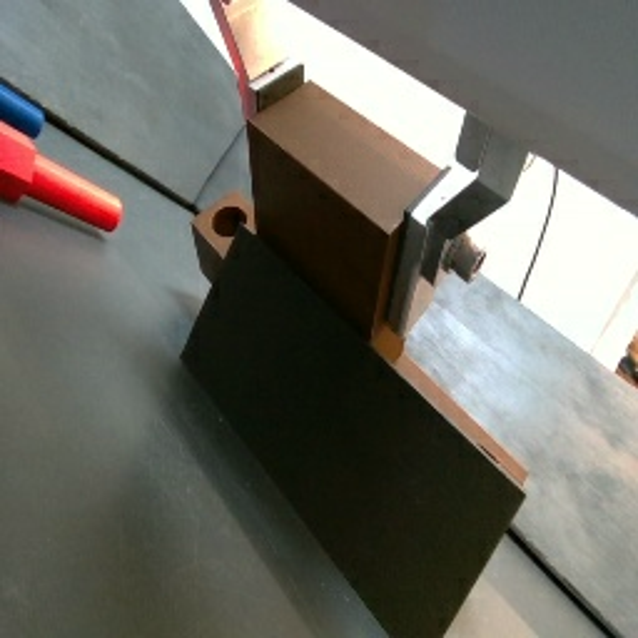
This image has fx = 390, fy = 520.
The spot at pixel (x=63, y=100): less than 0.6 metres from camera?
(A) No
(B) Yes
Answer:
(B) Yes
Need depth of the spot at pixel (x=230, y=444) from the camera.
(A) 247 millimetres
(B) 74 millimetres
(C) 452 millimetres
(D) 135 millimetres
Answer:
(D) 135 millimetres
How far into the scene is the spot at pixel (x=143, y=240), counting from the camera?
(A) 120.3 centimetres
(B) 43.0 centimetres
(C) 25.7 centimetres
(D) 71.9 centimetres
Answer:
(C) 25.7 centimetres
